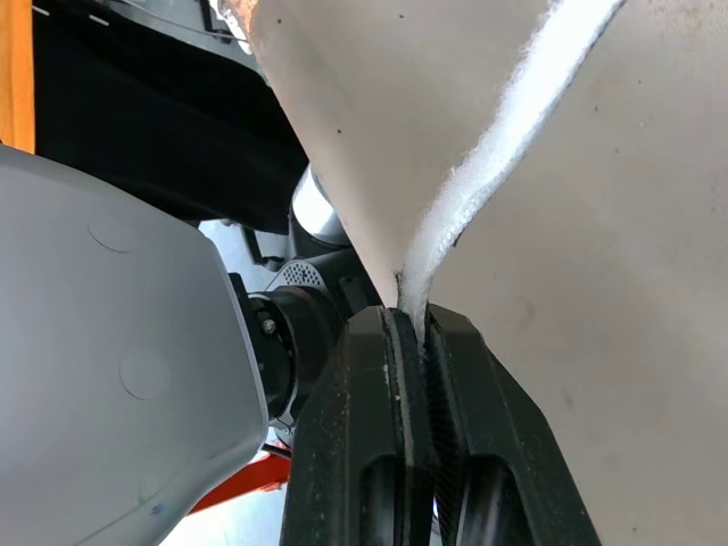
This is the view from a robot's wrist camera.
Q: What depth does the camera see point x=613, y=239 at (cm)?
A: 10.3
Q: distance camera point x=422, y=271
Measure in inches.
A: 3.6
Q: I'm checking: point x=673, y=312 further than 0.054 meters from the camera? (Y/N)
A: Y
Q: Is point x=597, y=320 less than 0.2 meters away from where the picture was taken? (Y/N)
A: Y
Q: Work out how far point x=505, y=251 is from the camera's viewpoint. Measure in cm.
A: 12.0
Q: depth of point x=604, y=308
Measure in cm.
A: 10.3
